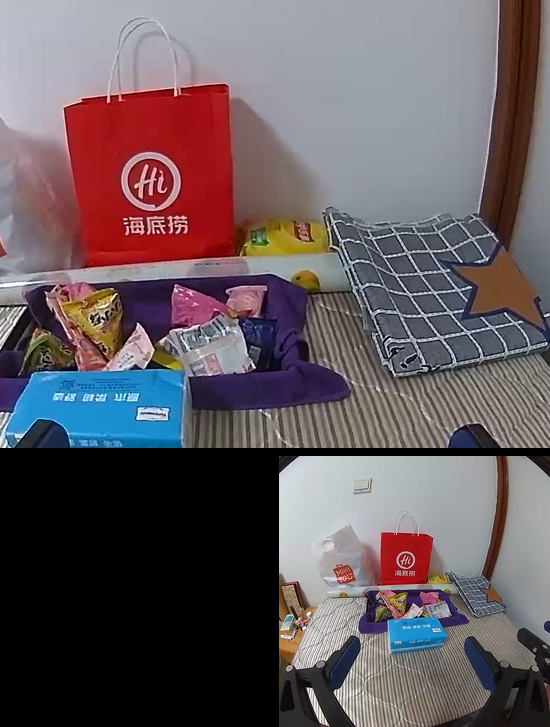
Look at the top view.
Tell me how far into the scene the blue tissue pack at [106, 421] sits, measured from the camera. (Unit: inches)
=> I'd estimate 12.0 in.
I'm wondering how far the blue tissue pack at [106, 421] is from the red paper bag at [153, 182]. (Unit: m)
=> Just about 0.358 m.
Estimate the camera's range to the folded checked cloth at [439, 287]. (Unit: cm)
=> Roughly 56.9 cm from the viewpoint.
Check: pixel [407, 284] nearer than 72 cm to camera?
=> yes
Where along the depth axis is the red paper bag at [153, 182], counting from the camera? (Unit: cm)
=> The depth is 59.4 cm.
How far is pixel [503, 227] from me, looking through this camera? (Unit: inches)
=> The depth is 29.0 in.
